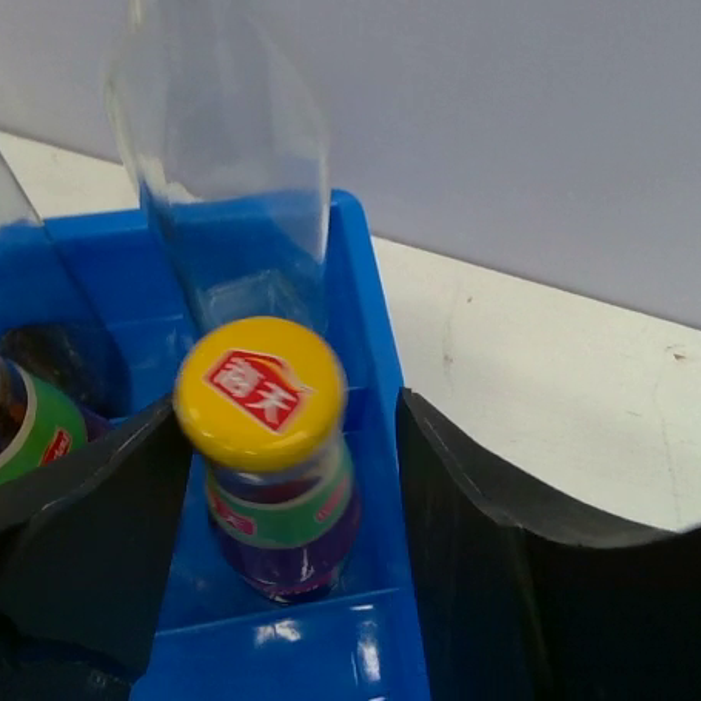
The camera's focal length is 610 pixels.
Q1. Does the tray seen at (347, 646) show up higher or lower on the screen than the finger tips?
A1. Lower.

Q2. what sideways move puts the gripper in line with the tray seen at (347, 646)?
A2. 1.9 cm to the right.

